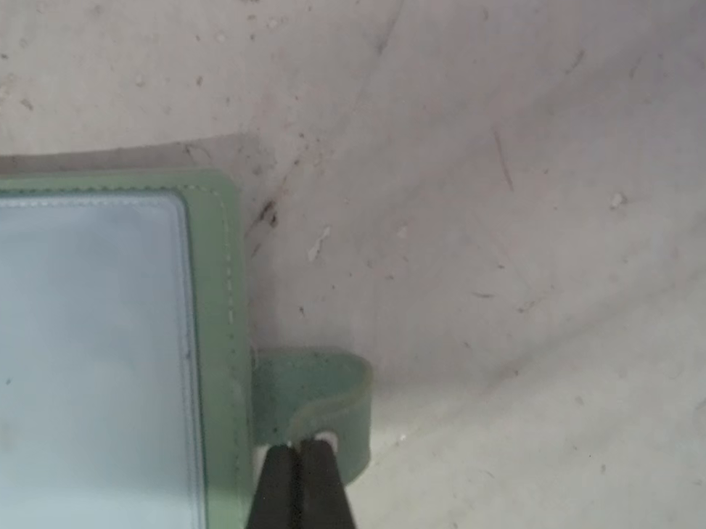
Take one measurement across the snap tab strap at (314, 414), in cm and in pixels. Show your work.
True span ≈ 2.9 cm
Edge pixels: (253, 412), (371, 416)
Span in pixels = √((371 − 253)² + (416 − 412)²) = 118 px
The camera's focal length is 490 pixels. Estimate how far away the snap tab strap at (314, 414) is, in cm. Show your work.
Distance from the camera = focal length × true span ÷ span in pixels = 490 × 2.9 ÷ 118 = 12.0 cm
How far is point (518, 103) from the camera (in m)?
0.114
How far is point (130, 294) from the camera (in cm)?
11.0
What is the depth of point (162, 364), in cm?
11.3
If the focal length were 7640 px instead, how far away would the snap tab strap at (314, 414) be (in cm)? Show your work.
Distance from the camera = focal length × true span ÷ span in pixels = 7640 × 2.9 ÷ 118 = 187.8 cm
